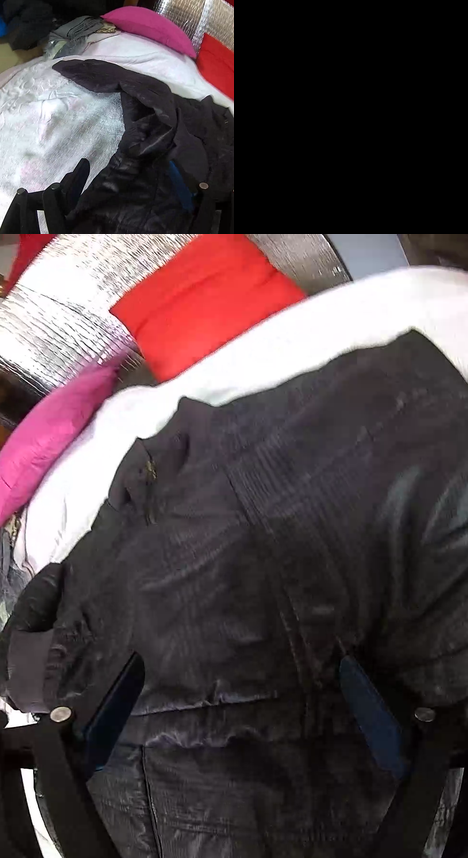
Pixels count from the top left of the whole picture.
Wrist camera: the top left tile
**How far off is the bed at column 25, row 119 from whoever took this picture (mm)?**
200 millimetres.

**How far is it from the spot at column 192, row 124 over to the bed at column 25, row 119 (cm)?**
I get 34.4 centimetres.

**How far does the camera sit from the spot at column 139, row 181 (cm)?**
Looks like 14.4 centimetres.

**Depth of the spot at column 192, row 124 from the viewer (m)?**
Maybe 0.243 metres.

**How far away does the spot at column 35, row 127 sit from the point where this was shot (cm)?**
Looks like 19.2 centimetres.

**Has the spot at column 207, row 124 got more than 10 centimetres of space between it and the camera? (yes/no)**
Yes

